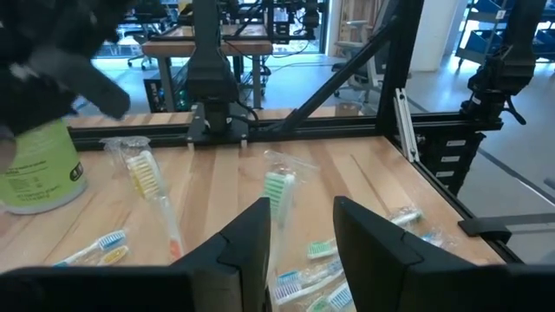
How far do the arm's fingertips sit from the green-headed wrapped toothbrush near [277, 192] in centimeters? About 4.0 centimeters.
